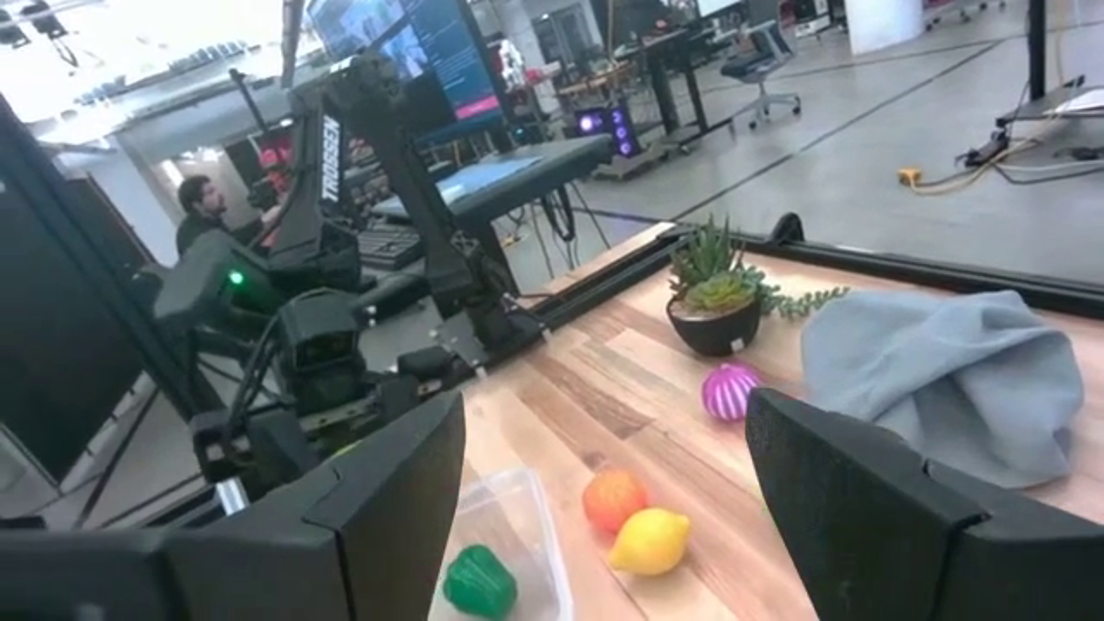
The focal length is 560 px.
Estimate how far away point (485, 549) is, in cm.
42.2
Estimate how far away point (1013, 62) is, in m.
3.995
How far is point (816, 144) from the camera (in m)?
4.006
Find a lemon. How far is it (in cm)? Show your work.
Position in the image: (649, 545)
Endpoints: (642, 575), (656, 507)
Apparent size = √((656 - 642)² + (575 - 507)²) = 69 px
Real size ≈ 4.6 cm
Distance from the camera = focal length · real size / apparent size = 560 · 4.6 / 69 = 37.3 cm
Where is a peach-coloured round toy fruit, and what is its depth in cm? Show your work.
Position in the image: (614, 494)
Endpoints: (590, 521), (634, 477)
Apparent size = √((634 - 590)² + (521 - 477)²) = 62 px
Real size ≈ 4.9 cm
Distance from the camera = focal length · real size / apparent size = 560 · 4.9 / 62 = 44.3 cm
